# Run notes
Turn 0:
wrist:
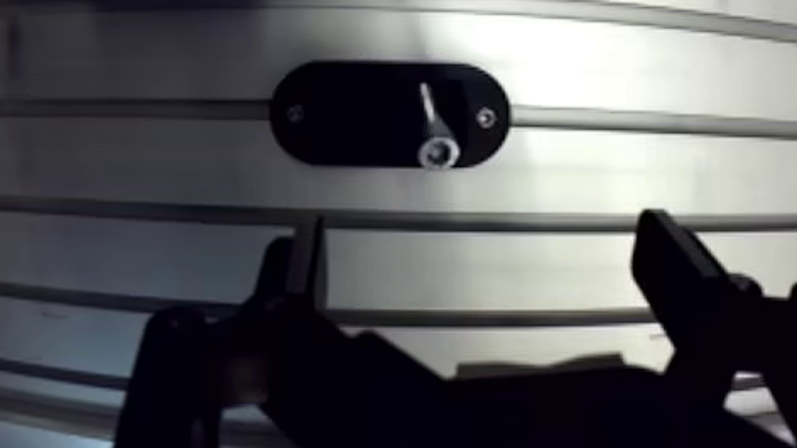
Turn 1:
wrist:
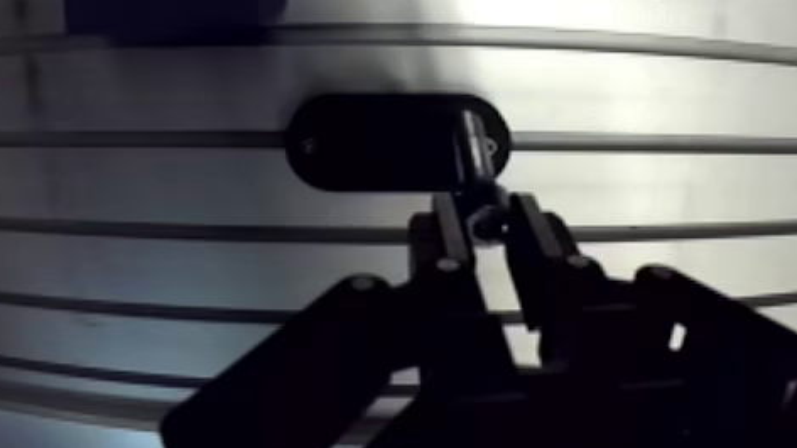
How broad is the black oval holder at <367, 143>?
About 45 mm

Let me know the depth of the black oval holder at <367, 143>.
About 291 mm

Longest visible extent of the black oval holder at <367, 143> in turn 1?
About 104 mm

